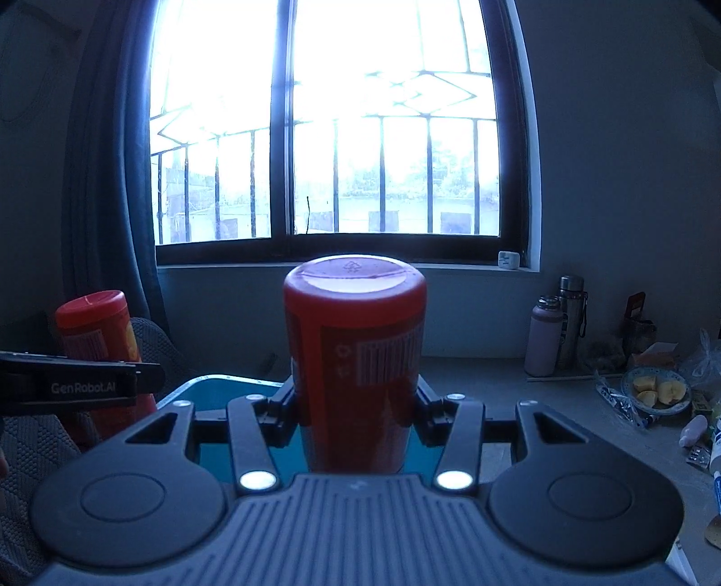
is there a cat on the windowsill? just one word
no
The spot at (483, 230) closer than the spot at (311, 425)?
No.
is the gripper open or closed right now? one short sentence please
it's closed around a red container, with its jaws held apart by it.
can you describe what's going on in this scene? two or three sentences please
a gripper is holding an upside-down red container in front of a bright window with metal bars. there's a blue-green bin behind it and another red container off to the left near a dark curtain. on the right, a surface holds a couple of flasks, a plate of food and some plastic wrapping.
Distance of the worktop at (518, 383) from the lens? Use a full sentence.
The worktop at (518, 383) lies at roughly 27.4 inches from the camera.
